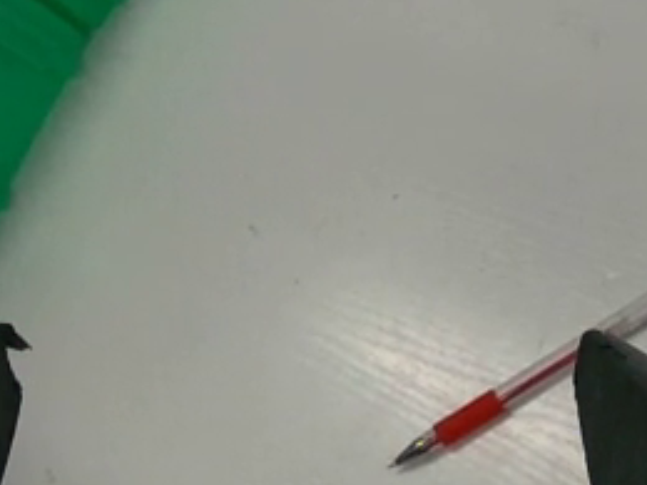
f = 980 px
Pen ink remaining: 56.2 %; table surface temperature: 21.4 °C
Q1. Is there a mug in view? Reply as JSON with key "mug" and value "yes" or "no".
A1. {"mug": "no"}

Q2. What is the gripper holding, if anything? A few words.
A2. Nothing; its jaws are open

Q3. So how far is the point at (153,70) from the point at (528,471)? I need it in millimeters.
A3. 319 mm

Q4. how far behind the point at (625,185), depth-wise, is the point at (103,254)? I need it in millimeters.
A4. 125 mm

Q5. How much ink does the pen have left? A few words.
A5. 56.2 %

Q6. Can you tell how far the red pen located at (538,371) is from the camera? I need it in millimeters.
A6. 389 mm

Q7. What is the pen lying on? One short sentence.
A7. The pen is lying on a white surface.

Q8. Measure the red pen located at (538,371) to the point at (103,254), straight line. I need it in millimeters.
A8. 253 mm

